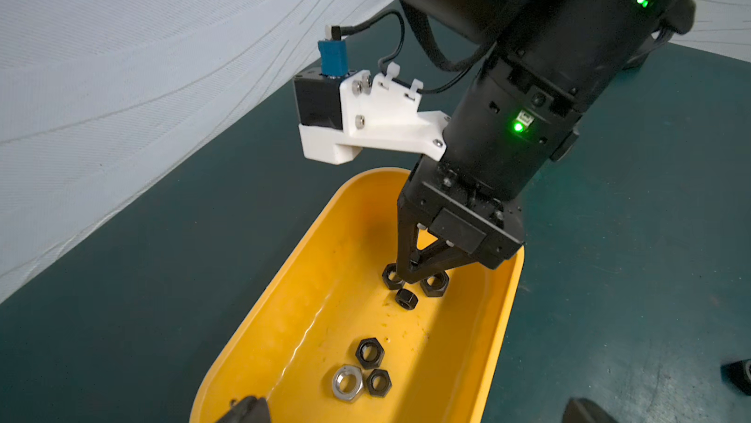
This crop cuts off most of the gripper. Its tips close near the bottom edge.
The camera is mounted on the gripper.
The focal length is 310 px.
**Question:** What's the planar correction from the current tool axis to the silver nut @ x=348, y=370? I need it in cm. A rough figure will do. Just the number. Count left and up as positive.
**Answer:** (+5, -11)

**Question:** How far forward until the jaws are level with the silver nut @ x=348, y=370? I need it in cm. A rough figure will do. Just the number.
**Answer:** 11

